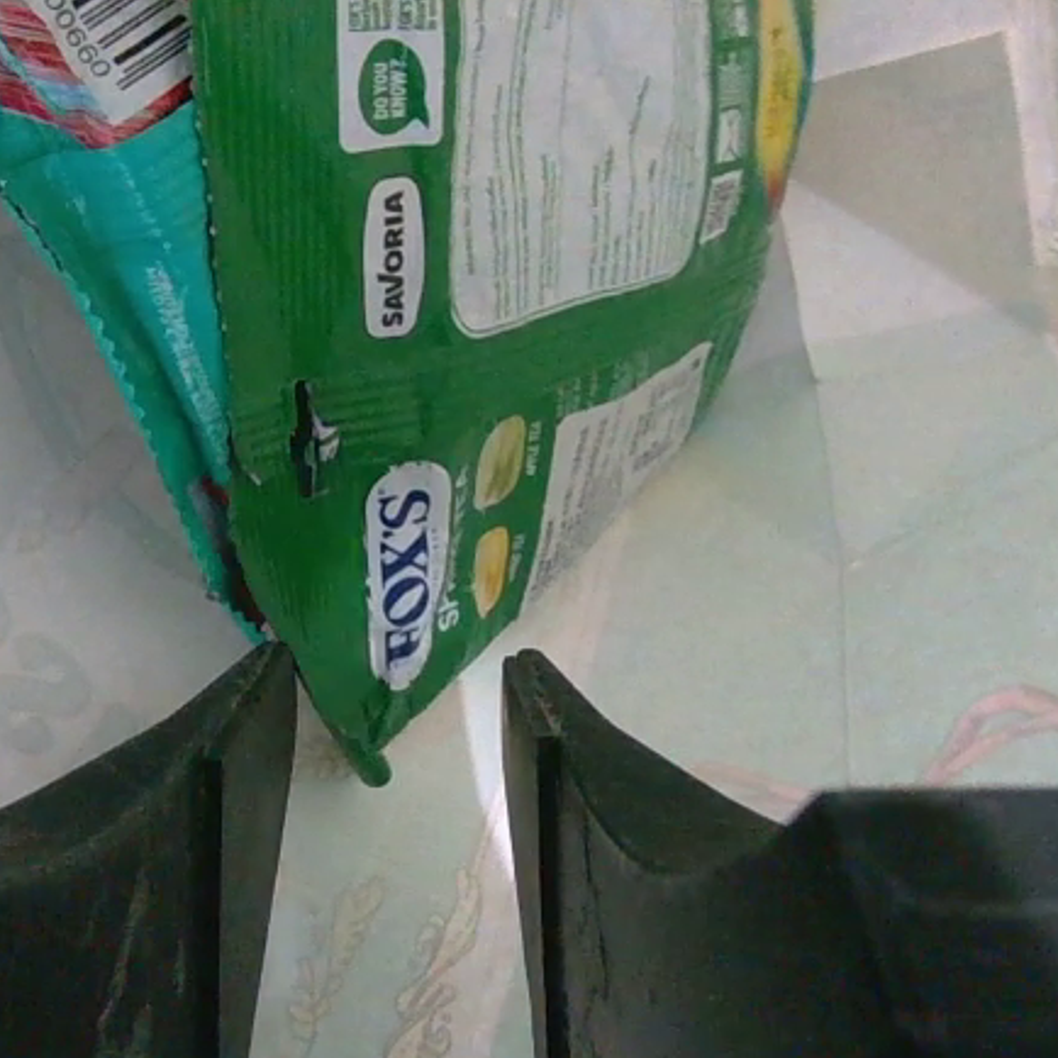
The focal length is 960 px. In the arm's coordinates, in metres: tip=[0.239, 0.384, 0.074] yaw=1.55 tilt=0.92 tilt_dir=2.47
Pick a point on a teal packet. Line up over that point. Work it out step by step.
Teal packet: pixel (67, 76)
Going straight down, the gripper lands at: (379, 640)
Error right in the image ~ -0.051 m
Error up in the image ~ 0.074 m
Image right, in the arm's axes = (cos(yaw), sin(yaw)) = (cos(1.55), sin(1.55)) = (0.021, 1.000)
Image up, in the arm's axes = (-sin(yaw), cos(yaw)) = (-1.000, 0.021)
Move = error right * image right + error up * image up = -0.051 * (0.021, 1.000) + 0.074 * (-1.000, 0.021) = (-0.075, -0.049) m
New position = tip + move = (0.239, 0.384) + (-0.075, -0.049) = (0.164, 0.335) m
Distance to move = sqrt((-0.075)**2 + (-0.049)**2) = 0.090 m
Lined up to begin with (within 0.02 m)? 0.090 >= 0.02, so no
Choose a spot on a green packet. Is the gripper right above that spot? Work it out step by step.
Green packet: pixel (496, 181)
Going straight down, the gripper lands at: (379, 640)
Error right in the image ~ 0.010 m
Error up in the image ~ 0.070 m
Image right, in the arm's axes = (cos(yaw), sin(yaw)) = (cos(1.55), sin(1.55)) = (0.021, 1.000)
Image up, in the arm's axes = (-sin(yaw), cos(yaw)) = (-1.000, 0.021)
Move = error right * image right + error up * image up = 0.010 * (0.021, 1.000) + 0.070 * (-1.000, 0.021) = (-0.070, 0.011) m
New position = tip + move = (0.239, 0.384) + (-0.070, 0.011) = (0.169, 0.395) m
Distance to move = sqrt((-0.070)**2 + 0.011**2) = 0.071 m
Lined up (within 0.02 m)? 0.071 >= 0.02, so no
